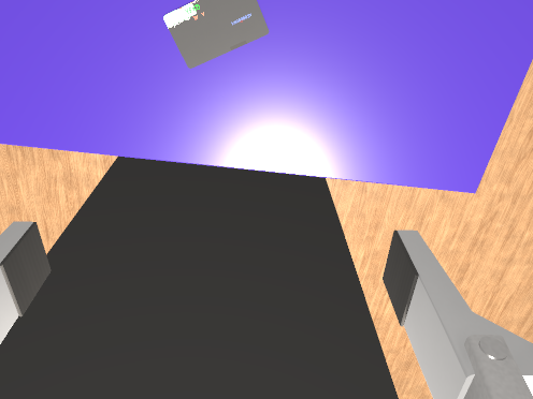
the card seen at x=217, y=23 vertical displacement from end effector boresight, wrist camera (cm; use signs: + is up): +1.4
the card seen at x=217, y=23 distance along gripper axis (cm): 29.4
